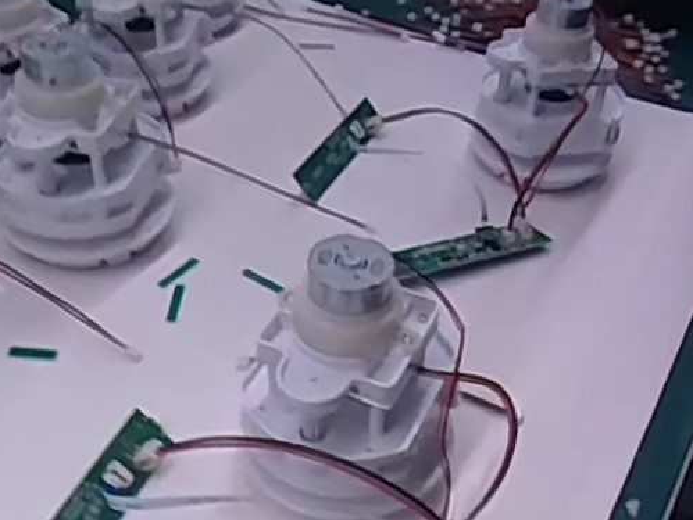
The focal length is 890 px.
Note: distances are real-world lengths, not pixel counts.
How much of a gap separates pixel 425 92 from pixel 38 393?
239mm

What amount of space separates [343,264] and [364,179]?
18.5 centimetres

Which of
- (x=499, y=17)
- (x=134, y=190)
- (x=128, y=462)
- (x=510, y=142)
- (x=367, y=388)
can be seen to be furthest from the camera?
(x=499, y=17)

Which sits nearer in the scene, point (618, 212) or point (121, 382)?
point (121, 382)

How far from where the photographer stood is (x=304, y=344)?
0.836ft

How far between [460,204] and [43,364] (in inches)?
7.41

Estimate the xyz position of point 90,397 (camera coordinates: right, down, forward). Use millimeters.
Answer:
(-93, 50, 331)

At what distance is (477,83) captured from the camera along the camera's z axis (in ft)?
1.444

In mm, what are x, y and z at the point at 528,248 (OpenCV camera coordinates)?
(80, -5, 391)

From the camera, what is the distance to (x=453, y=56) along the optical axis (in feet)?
1.747

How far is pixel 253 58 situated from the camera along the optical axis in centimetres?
46.8

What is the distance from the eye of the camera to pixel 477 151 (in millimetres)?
434

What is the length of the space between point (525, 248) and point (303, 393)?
0.569 feet

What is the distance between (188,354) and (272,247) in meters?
0.057

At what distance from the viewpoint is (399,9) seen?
0.582 m

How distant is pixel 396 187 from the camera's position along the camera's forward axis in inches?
16.63

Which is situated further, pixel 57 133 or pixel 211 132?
pixel 211 132

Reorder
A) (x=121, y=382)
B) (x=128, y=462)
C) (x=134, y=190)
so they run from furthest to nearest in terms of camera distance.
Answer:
(x=134, y=190)
(x=121, y=382)
(x=128, y=462)

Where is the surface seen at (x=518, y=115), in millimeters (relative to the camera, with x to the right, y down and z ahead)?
(81, -67, 417)

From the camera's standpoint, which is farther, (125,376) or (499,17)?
(499,17)

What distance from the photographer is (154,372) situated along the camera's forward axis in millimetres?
332

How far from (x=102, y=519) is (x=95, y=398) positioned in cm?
6.6

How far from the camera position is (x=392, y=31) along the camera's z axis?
56.3cm
